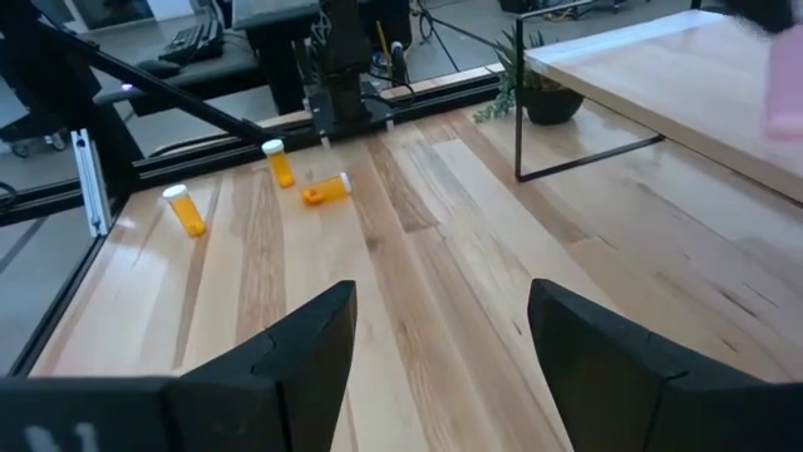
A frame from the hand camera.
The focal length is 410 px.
Input: Measure how far the translucent pink plastic bottle @ x=784, y=79 sits above or below the gripper's centerline in the wrist view.
a. up 55 mm
b. down 55 mm
Output: a
Input: Where is the translucent pink plastic bottle @ x=784, y=79 left-right relative to the gripper fingers, and how far?
a. right 164 mm
b. left 164 mm
Output: a
Input: Tool tip moves 200 mm along its heading. Still short of the translucent pink plastic bottle @ x=784, y=79 afterwards?
a. Yes
b. No
Output: b
